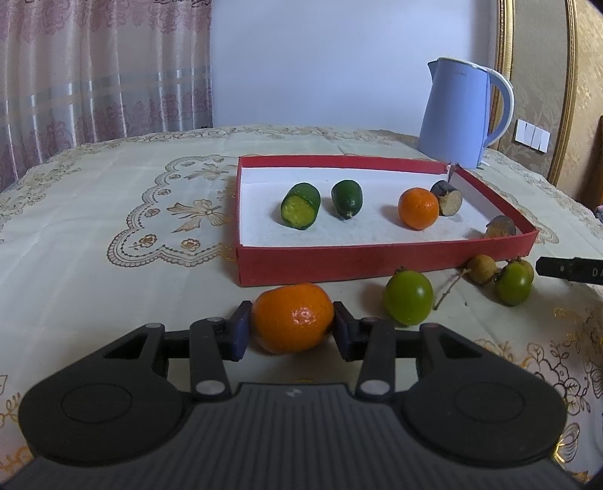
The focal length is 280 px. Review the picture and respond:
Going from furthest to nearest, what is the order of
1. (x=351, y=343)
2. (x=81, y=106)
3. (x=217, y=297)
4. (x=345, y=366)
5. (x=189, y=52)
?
(x=189, y=52), (x=81, y=106), (x=217, y=297), (x=345, y=366), (x=351, y=343)

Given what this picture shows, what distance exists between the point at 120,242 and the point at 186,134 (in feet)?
1.360

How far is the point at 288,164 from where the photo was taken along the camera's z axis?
1.100ft

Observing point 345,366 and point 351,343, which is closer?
point 351,343

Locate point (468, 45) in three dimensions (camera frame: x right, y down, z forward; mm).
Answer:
(685, -761, 743)

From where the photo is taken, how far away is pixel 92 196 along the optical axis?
0.303 meters

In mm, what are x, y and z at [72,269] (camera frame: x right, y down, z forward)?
(-192, 26, 188)

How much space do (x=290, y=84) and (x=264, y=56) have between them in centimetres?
17.8

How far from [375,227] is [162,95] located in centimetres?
111.8

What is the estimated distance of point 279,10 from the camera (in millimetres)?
899

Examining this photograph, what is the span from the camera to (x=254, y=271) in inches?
7.20

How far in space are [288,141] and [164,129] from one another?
82.6cm

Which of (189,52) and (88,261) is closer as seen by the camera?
(88,261)

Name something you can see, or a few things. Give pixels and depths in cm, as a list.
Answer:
- green round fruit (408, 298): 15.6 cm
- orange mandarin (292, 319): 12.2 cm
- red tray (339, 262): 18.6 cm
- twig (449, 290): 18.2 cm
- blue kettle (460, 113): 45.4 cm
- whole dark green fruit (347, 199): 26.4 cm

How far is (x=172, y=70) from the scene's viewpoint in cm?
95.9

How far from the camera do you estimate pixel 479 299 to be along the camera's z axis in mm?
186

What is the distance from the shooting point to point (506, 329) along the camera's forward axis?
155 mm

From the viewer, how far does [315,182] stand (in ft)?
1.119
